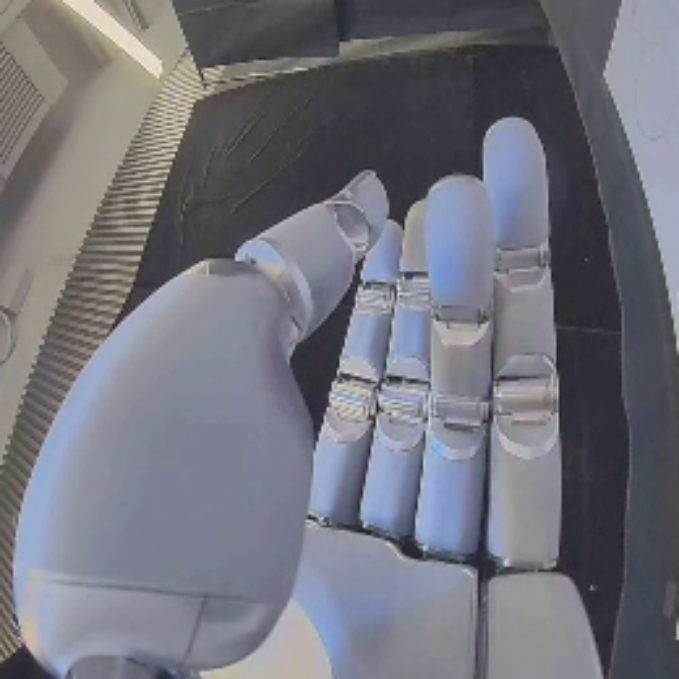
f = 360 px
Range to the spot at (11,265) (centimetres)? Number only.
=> 126.0
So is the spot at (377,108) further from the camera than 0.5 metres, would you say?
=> Yes
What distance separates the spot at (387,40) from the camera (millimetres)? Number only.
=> 1124
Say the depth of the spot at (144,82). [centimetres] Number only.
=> 165.5
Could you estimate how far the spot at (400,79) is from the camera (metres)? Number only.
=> 1.029
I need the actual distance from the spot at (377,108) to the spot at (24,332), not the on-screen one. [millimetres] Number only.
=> 1595
